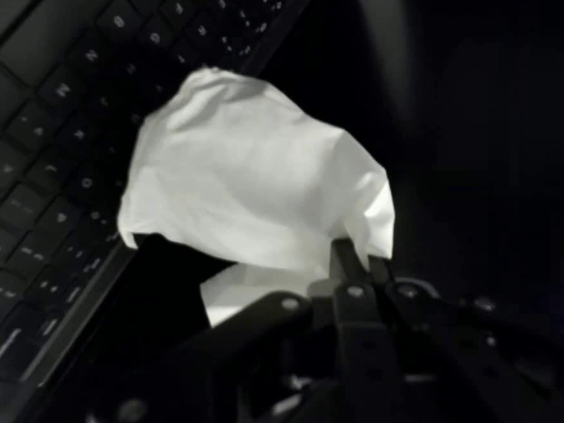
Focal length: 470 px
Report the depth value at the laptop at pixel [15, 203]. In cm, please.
18.6

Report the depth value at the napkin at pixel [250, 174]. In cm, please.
16.6

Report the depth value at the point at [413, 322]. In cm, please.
11.3

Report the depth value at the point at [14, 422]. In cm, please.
21.8

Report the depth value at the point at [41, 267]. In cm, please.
20.5

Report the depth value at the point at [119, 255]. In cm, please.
23.9

